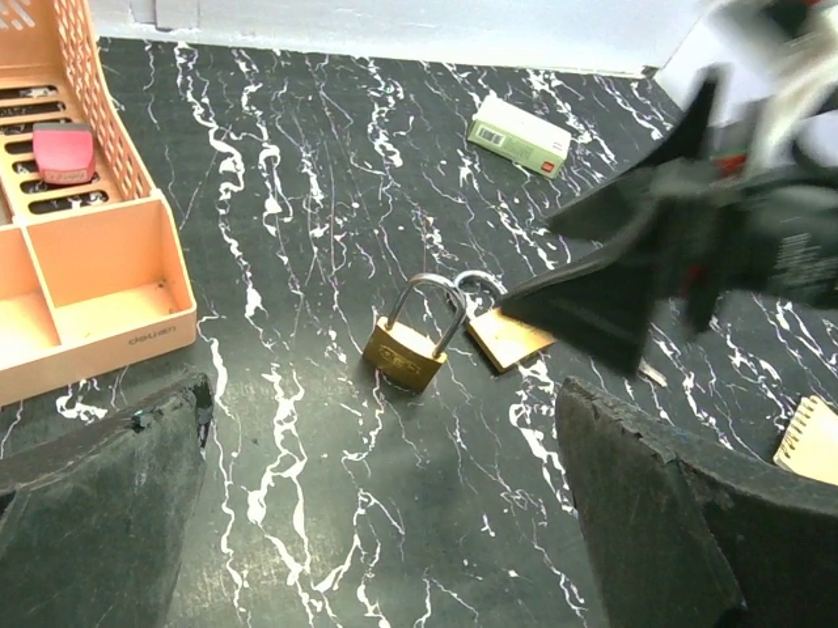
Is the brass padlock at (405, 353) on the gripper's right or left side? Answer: Right.
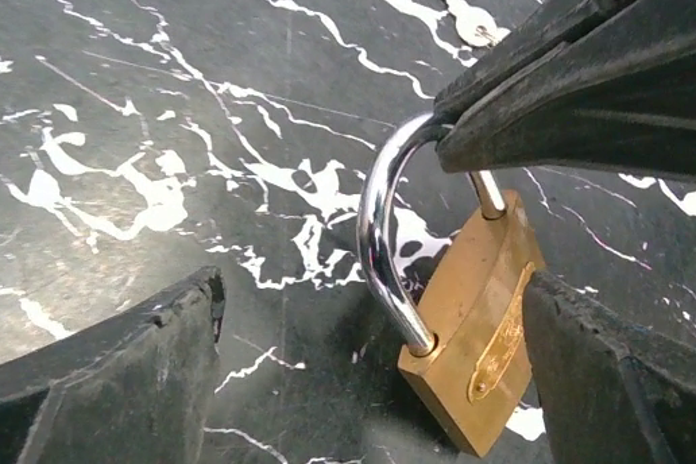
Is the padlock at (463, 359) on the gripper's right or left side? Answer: Right.
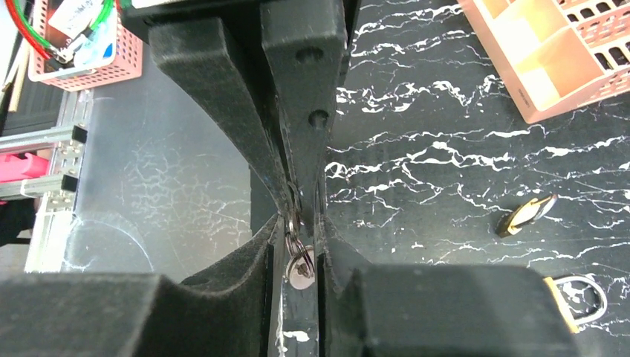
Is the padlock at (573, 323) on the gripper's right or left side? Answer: Right.
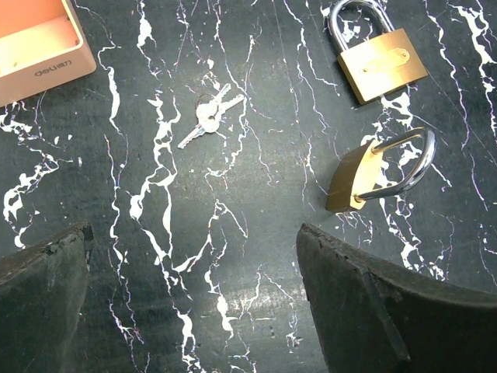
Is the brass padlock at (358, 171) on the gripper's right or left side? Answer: Right.
